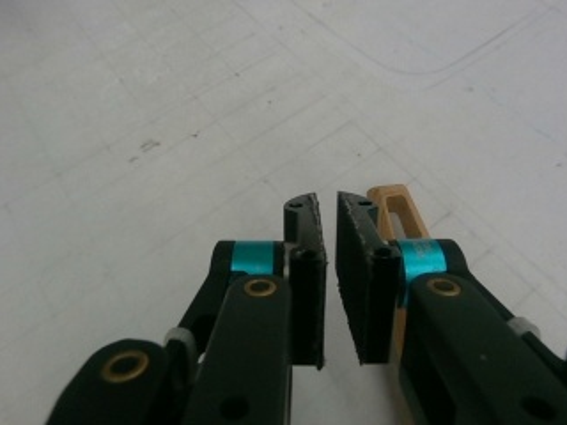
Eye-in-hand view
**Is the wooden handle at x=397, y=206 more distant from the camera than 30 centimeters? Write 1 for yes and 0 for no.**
0

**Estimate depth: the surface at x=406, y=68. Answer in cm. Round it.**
19 centimeters

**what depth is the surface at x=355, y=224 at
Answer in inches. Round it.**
3 inches

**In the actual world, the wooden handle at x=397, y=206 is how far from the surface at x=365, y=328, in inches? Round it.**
3 inches

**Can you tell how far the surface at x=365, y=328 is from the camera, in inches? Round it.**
3 inches

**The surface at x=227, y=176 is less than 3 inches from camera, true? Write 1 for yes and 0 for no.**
0

